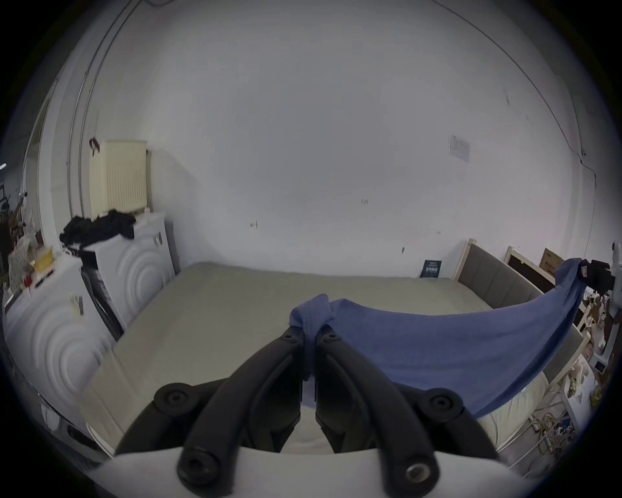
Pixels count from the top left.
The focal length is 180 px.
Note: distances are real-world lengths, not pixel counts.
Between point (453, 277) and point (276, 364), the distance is 166 cm.
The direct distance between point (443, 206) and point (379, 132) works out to 65 cm.
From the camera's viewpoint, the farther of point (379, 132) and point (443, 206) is point (443, 206).
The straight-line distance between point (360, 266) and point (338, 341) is 114 cm.
